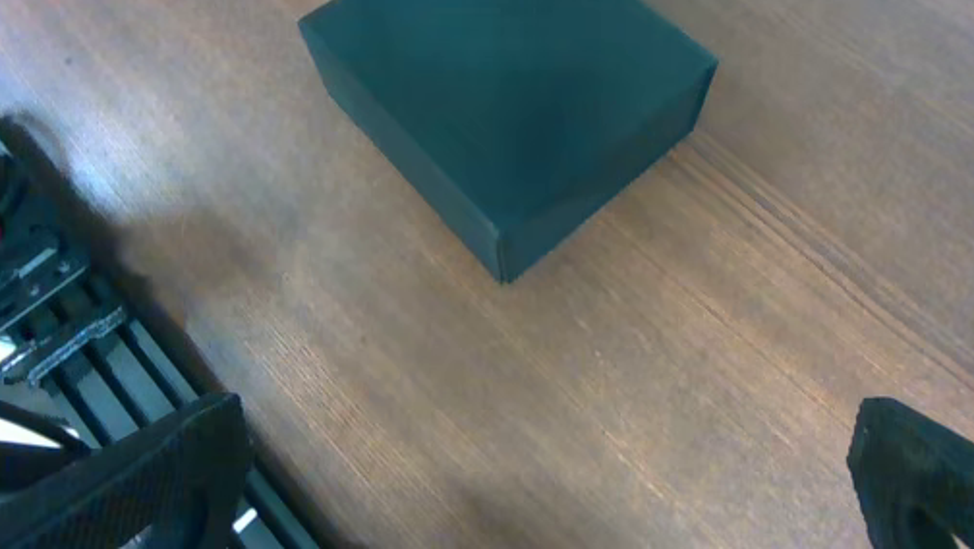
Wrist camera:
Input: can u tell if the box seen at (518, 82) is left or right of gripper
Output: The box? left.
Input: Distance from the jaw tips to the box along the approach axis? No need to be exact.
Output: 31 cm from the fingertips.
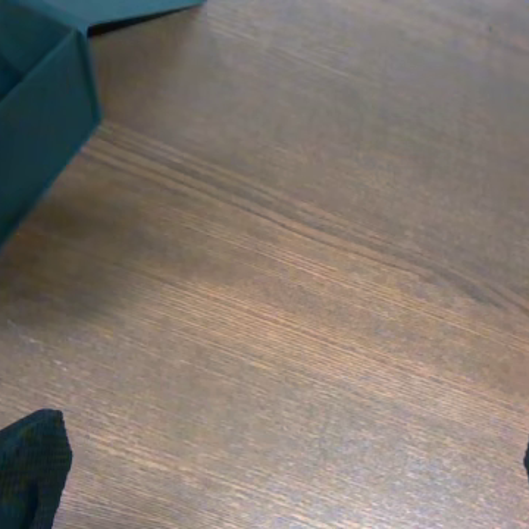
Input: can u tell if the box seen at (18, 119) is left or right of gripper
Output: The box? left.
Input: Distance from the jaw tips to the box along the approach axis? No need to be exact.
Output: 20 cm from the fingertips.
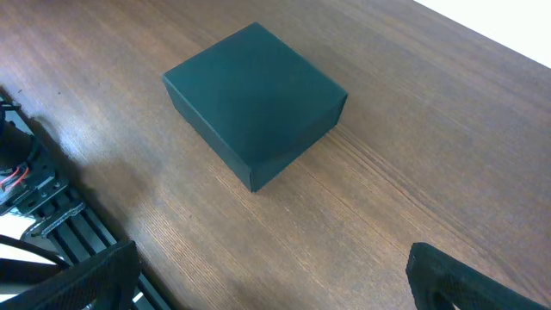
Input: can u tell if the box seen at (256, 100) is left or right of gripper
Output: The box? left.
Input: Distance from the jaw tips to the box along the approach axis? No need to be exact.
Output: 31 cm from the fingertips.
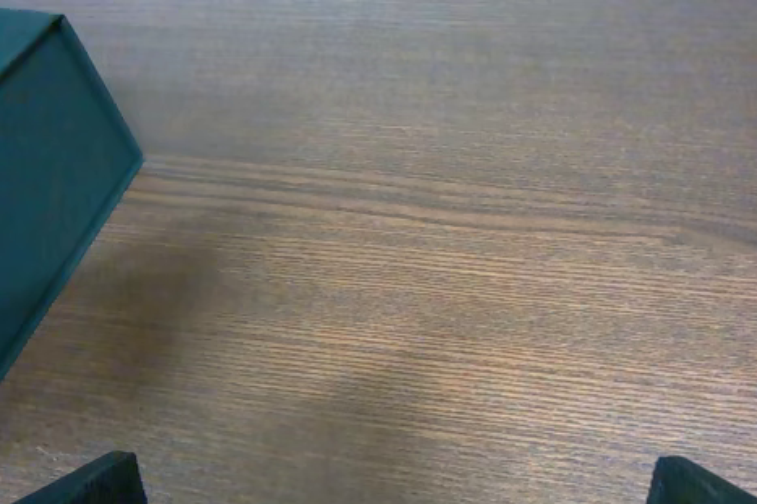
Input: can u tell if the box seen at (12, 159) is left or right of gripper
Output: The box? left.
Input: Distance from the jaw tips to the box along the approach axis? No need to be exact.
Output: 14 cm from the fingertips.
